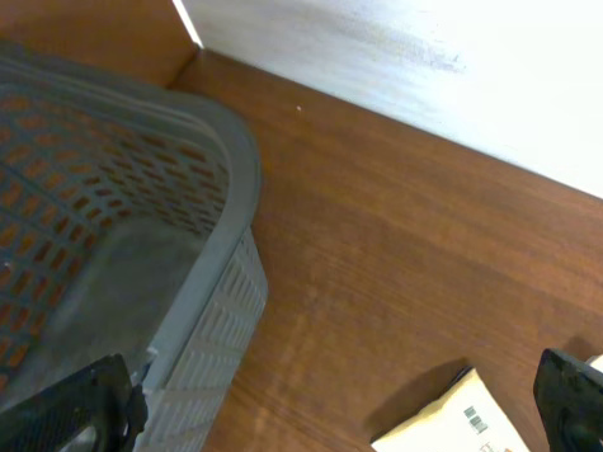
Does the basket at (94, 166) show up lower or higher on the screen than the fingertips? The basket at (94, 166) is higher in the image.
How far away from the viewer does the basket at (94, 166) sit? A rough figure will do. Its depth is about 17 inches.
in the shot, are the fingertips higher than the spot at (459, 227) No.
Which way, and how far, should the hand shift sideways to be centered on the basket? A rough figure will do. Should be 10 inches left.
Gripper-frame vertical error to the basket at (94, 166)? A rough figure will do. You'd move 2 inches down.
